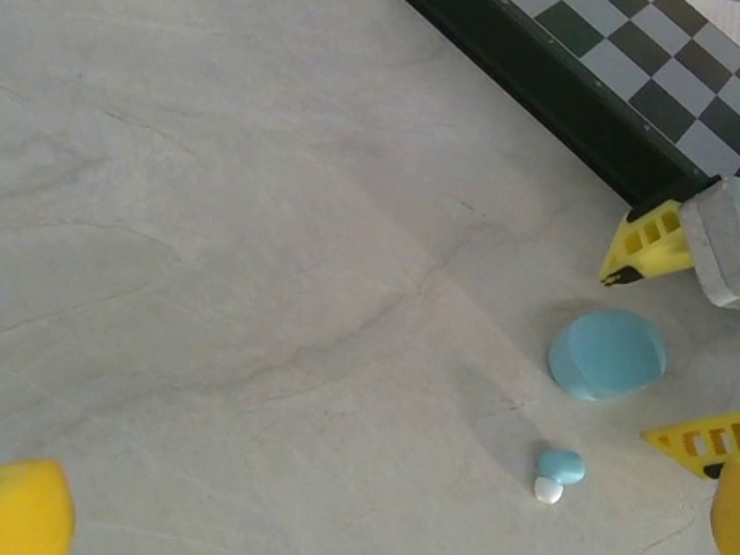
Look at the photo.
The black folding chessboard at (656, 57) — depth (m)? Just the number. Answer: 0.421
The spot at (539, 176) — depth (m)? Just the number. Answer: 0.389
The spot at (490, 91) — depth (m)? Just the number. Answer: 0.412
